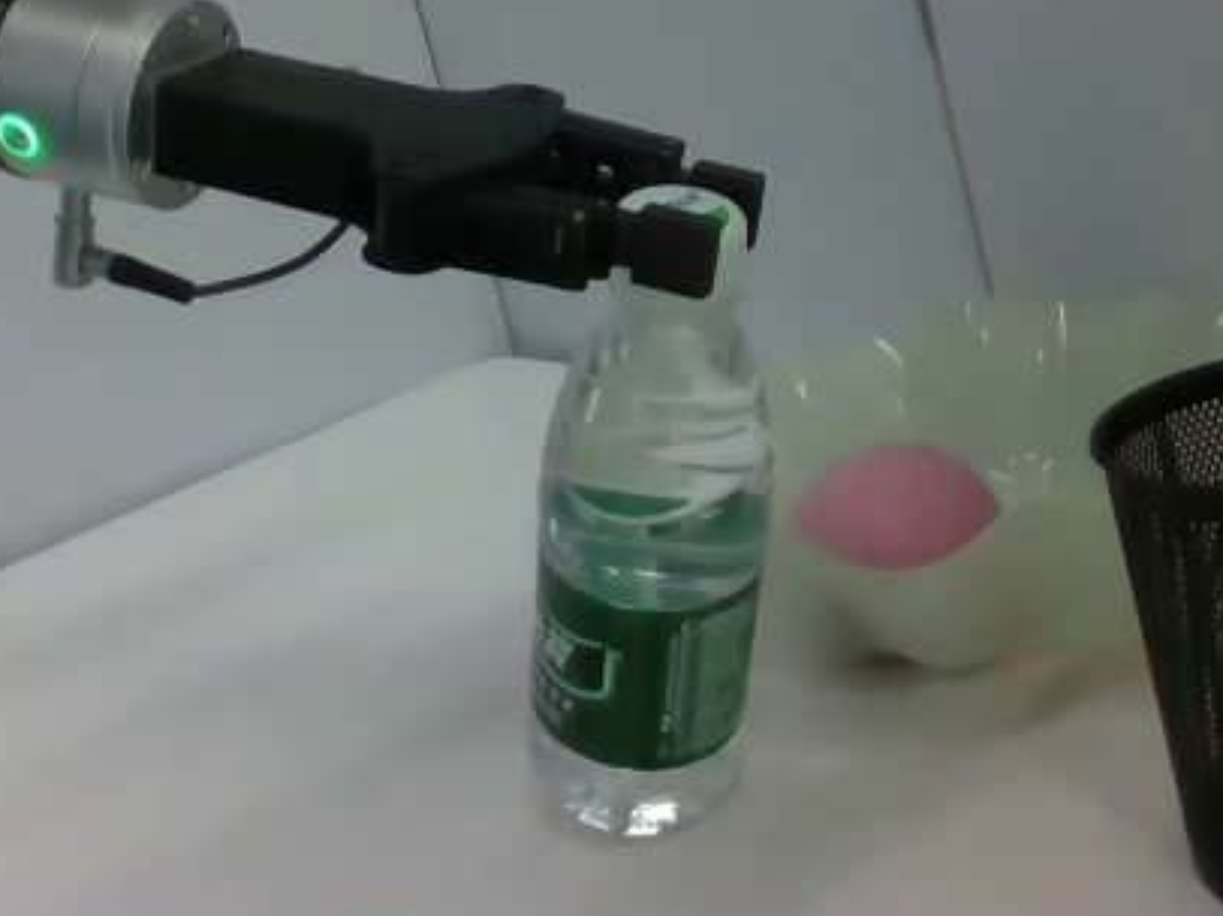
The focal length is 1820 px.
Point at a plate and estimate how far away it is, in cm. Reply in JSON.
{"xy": [1085, 369], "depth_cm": 65.0}
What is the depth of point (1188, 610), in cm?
38.6
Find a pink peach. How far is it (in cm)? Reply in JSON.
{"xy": [902, 510], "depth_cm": 53.2}
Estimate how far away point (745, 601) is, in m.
0.47
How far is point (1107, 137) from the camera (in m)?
0.64
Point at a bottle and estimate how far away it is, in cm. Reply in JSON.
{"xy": [649, 601], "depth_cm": 45.9}
